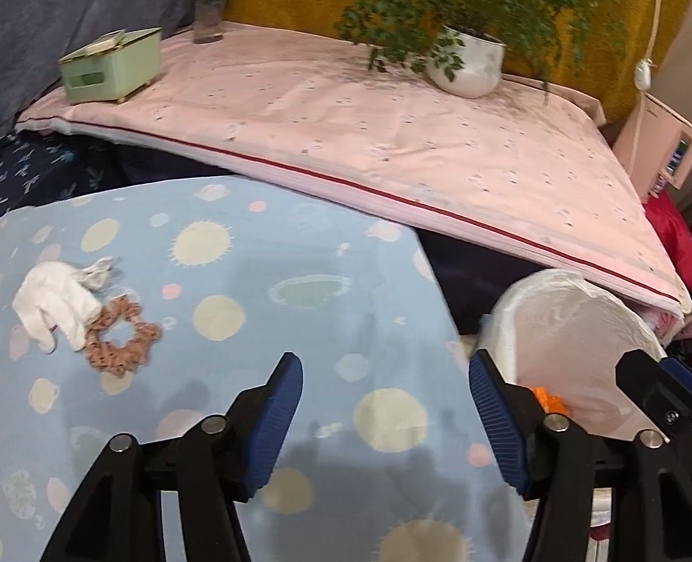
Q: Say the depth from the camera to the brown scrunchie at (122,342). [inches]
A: 9.7 inches
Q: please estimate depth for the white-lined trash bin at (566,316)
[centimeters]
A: 34.8 centimeters
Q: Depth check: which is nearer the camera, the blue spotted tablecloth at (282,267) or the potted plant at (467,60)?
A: the blue spotted tablecloth
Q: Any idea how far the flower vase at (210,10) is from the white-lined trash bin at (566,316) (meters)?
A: 1.117 meters
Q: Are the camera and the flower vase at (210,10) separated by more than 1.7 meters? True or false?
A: false
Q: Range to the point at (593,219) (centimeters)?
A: 37.4 centimeters
